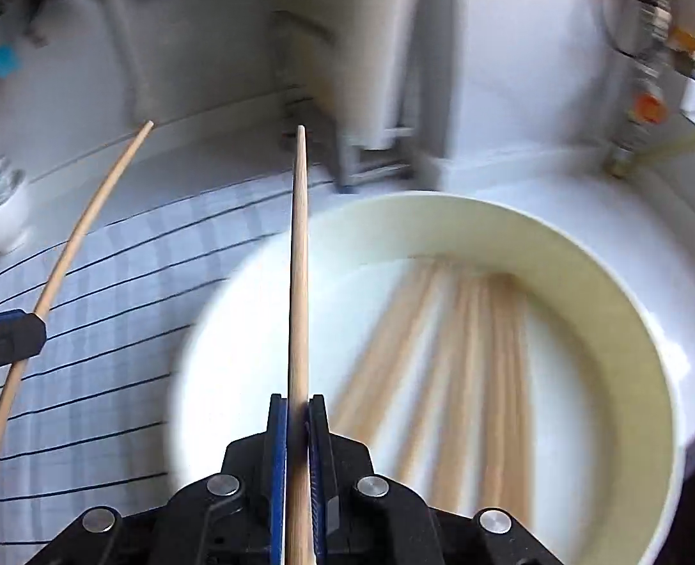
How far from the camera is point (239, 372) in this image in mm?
246

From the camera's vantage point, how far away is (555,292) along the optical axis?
0.885ft

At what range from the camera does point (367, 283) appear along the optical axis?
29.3cm

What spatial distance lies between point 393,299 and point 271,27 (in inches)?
15.84

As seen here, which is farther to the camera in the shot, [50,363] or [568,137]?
[568,137]

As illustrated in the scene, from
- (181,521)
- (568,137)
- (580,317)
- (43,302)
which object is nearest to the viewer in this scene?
(181,521)

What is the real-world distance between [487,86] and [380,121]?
0.390 feet

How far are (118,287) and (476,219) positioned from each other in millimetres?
323

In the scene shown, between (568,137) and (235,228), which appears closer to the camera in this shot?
(235,228)

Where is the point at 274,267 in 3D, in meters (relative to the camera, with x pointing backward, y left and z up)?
(-0.254, 0.047, 0.010)

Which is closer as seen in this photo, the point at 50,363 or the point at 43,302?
the point at 43,302

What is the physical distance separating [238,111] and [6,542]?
573 mm

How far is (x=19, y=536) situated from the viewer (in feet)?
0.569

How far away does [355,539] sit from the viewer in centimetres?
6.5

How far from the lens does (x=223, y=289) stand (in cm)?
22.1

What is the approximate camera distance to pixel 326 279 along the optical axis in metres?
0.294

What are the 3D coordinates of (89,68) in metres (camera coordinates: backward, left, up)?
(-0.373, 0.318, 0.292)

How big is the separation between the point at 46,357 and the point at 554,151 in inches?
23.10

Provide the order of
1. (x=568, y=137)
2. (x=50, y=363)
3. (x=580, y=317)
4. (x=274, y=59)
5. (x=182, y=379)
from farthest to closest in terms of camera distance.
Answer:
1. (x=274, y=59)
2. (x=568, y=137)
3. (x=50, y=363)
4. (x=580, y=317)
5. (x=182, y=379)

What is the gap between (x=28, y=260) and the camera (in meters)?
0.339

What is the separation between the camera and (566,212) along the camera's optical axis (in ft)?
1.280

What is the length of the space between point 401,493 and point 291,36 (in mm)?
460

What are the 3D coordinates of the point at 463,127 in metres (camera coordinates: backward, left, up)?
(-0.353, -0.117, 0.152)
